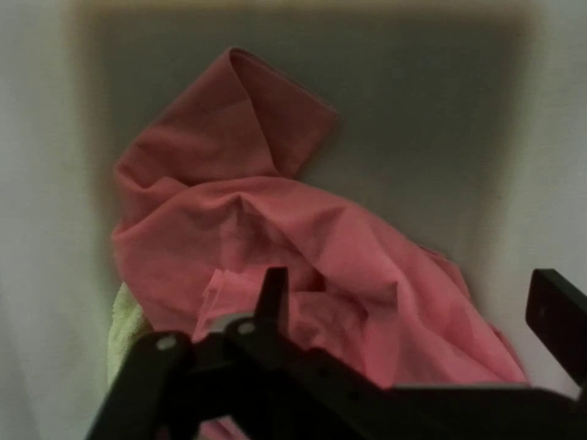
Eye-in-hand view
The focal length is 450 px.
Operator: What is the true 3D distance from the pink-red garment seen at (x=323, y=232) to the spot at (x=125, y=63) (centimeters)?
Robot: They're about 13.1 cm apart.
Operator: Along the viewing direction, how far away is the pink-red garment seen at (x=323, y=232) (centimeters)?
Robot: 22.0 cm from the camera.
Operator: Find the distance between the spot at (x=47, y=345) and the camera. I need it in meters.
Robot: It's 0.231 m away.
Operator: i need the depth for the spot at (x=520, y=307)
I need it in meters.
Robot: Close to 0.239 m.
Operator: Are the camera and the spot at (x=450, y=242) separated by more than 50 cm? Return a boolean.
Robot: false
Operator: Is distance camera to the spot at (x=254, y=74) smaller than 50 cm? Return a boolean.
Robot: true
